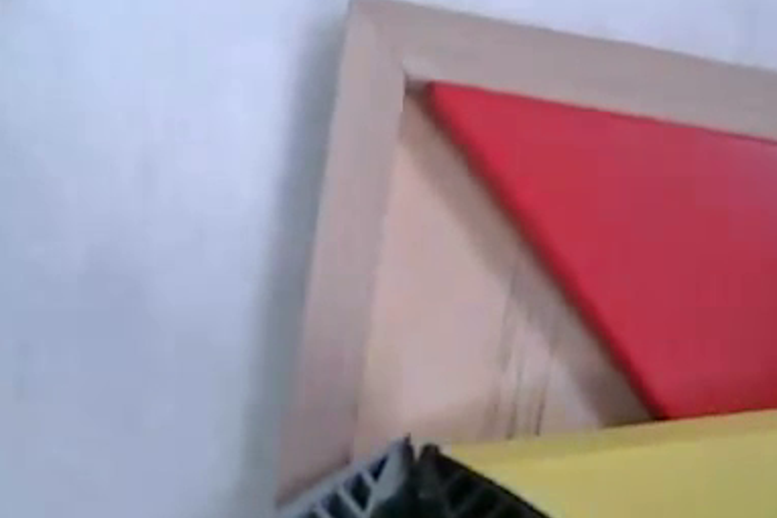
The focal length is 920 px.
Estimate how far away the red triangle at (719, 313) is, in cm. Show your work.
Actual size ~ 4.1 cm
Endpoints: (702, 412), (751, 138)
Apparent size = sqrt((751 - 702)**2 + (412 - 138)**2) = 278 px
Distance from the camera = focal length * actual size / apparent size = 920 * 4.1 / 278 = 13.6 cm
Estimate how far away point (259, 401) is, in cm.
13.3
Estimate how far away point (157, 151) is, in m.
0.13
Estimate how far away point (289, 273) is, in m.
0.13
